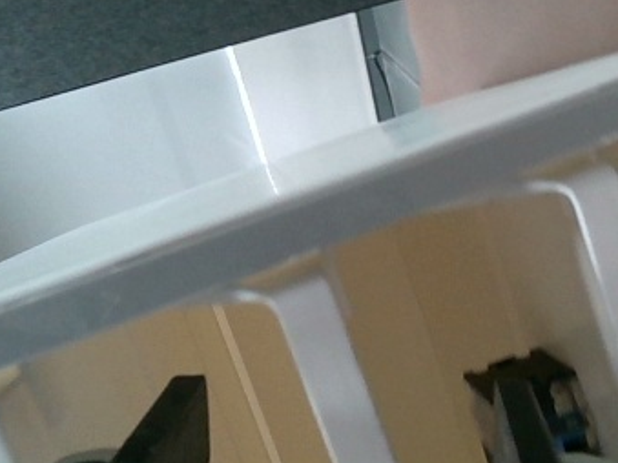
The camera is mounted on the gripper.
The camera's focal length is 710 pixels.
### sideways offset the white divider bar at [350, 451] vs gripper
In centimetres, please.
right by 0.2

